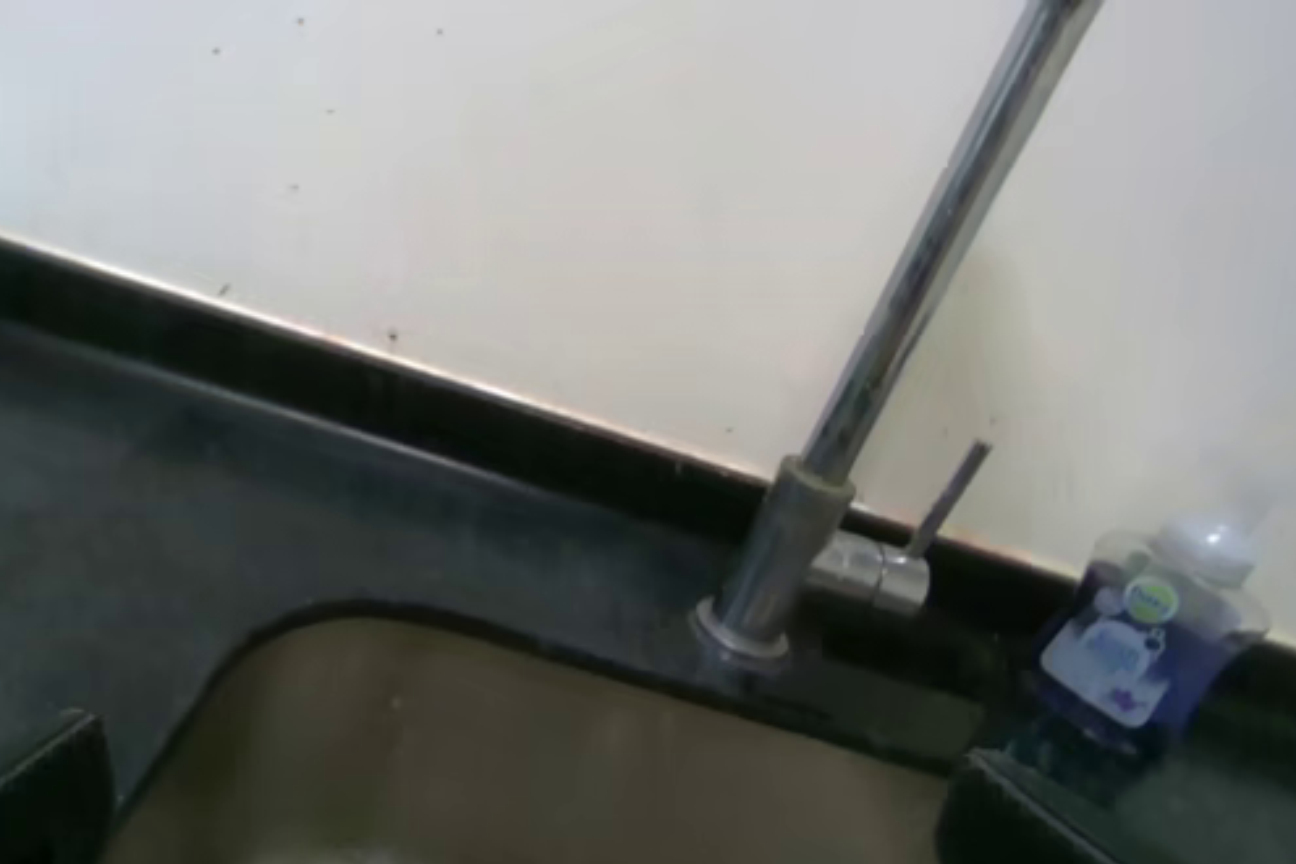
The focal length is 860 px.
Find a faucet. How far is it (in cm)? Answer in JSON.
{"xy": [805, 553], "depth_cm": 40.5}
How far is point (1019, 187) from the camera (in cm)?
43.4
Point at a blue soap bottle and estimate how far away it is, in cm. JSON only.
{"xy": [1161, 619], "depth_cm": 43.2}
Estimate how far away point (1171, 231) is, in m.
0.436
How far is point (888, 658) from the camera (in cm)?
46.5
